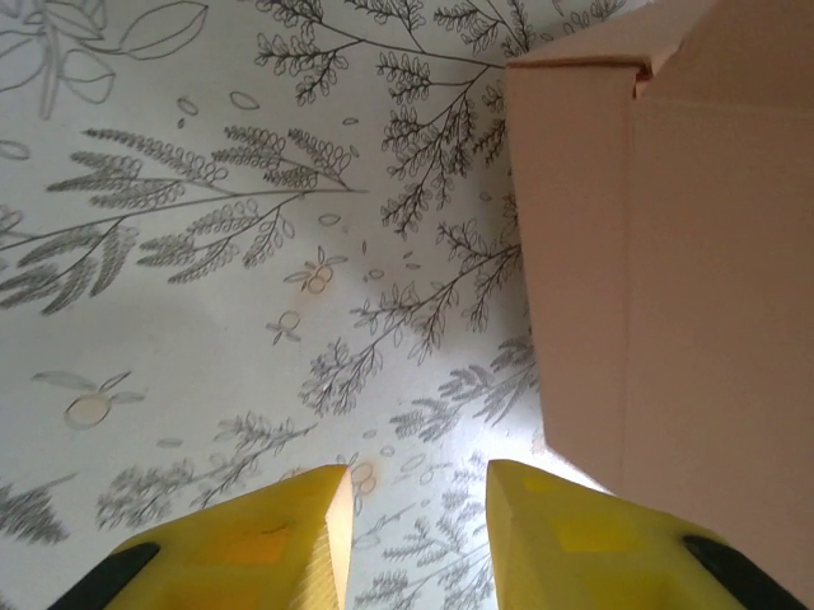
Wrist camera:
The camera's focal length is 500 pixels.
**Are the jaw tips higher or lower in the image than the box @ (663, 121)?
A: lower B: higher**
A: lower

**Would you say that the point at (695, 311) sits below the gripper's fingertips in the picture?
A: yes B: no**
B: no

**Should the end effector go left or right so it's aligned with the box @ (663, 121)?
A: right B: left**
A: right

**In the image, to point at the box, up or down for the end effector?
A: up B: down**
A: up

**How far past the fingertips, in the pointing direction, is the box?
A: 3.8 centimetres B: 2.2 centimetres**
A: 3.8 centimetres

